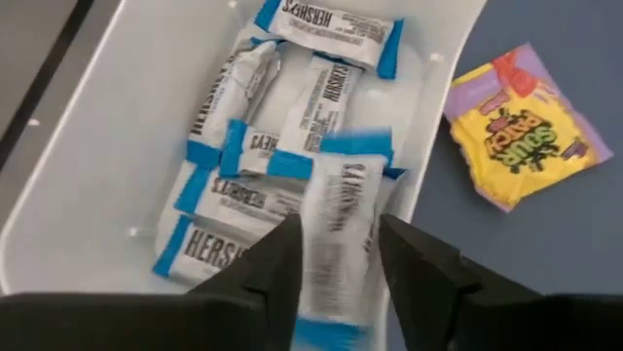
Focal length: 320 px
the blue-and-white bar at (335, 273) camera range (centimeters): 12.8
Wrist image vertical direction from the gripper axis for the blue-and-white bar at (335, 273): down
